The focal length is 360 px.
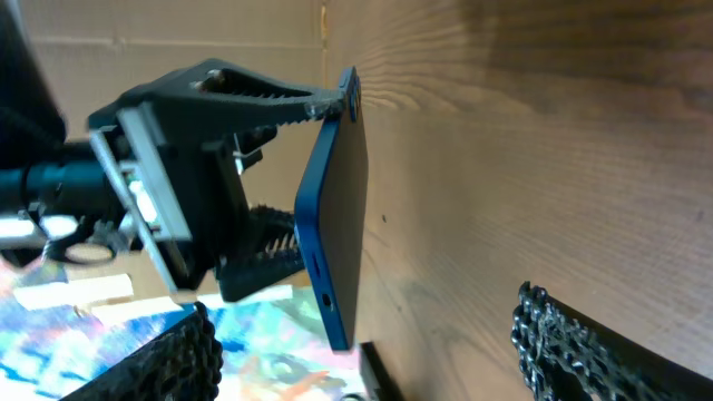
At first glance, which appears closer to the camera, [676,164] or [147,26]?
[676,164]

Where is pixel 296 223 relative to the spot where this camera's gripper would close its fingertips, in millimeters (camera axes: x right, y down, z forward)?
(-16, -28, 13)

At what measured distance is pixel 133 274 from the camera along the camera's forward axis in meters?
0.853

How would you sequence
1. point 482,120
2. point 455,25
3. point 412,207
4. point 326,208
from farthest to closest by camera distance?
1. point 412,207
2. point 455,25
3. point 482,120
4. point 326,208

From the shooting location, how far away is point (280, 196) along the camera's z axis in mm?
888

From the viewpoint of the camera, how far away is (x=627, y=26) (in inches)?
6.17

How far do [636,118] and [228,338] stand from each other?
3.328ft

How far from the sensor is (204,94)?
0.464 feet

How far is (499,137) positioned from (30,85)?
26.8 centimetres

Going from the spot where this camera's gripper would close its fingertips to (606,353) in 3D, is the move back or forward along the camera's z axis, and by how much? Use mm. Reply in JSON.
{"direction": "back", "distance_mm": 33}

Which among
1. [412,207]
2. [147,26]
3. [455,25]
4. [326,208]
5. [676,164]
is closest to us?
[326,208]

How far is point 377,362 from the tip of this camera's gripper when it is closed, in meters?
0.522

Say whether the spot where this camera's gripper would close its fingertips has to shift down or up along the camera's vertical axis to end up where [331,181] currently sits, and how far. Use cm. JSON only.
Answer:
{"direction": "up", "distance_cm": 4.1}

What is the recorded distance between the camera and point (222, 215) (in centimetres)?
20.8

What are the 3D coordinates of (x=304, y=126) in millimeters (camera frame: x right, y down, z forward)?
(-114, -170, 852)

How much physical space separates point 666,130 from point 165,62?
857 mm

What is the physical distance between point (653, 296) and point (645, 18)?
0.118 m

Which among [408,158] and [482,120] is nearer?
[482,120]

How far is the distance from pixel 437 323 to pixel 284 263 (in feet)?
0.736

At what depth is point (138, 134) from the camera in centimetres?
13.6

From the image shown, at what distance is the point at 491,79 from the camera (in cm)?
25.1

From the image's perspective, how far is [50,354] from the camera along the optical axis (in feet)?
2.855

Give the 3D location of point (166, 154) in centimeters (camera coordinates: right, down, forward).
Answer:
(-7.6, -1.8, 14.7)

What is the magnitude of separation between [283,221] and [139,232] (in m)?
0.084

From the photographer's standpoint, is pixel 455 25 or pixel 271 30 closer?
pixel 455 25

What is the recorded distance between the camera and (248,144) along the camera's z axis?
0.804ft

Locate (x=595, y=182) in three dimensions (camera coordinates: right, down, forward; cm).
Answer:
(12.0, -0.8, 17.8)
